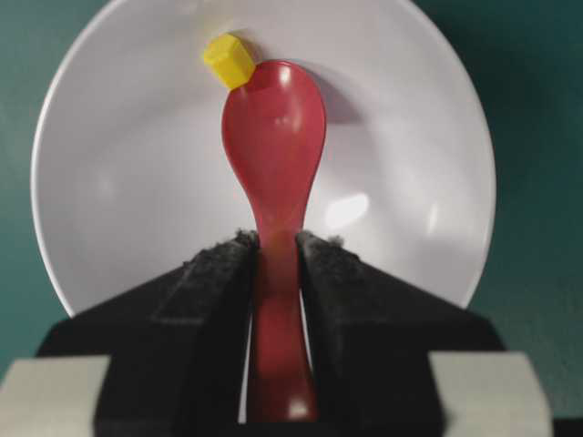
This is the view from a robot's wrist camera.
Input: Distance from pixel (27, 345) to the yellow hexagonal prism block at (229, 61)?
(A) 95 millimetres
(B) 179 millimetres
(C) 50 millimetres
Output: B
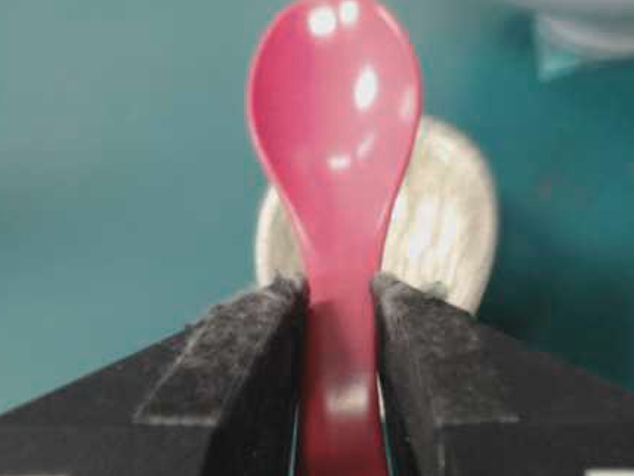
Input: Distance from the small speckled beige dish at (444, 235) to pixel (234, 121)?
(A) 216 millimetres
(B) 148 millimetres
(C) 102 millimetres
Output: C
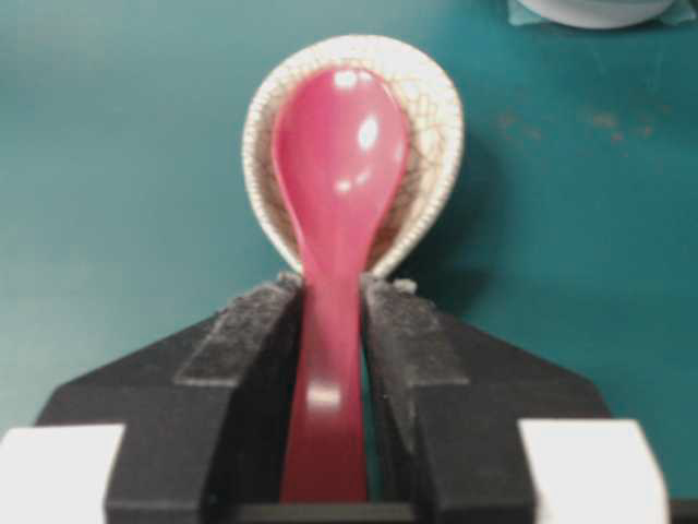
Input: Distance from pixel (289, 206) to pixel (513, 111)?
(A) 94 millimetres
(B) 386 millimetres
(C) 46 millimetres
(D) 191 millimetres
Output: A
